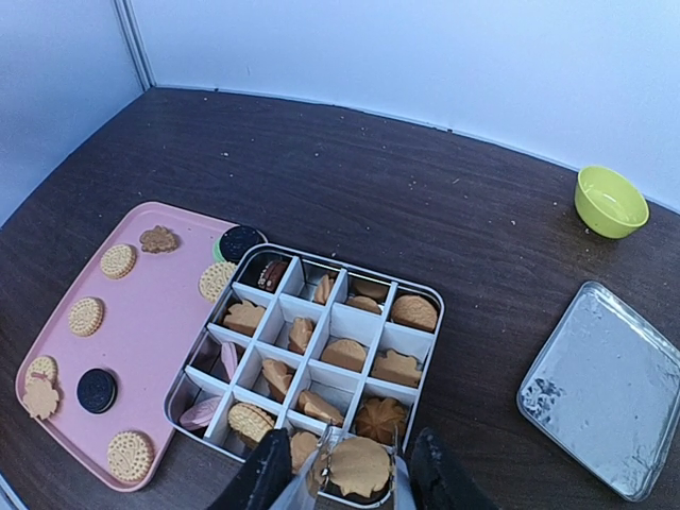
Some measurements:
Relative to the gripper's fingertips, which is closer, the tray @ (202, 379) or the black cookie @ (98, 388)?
The tray.
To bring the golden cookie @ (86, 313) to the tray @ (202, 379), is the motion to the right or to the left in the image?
Right.
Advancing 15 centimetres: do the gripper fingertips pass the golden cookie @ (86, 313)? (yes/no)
No.
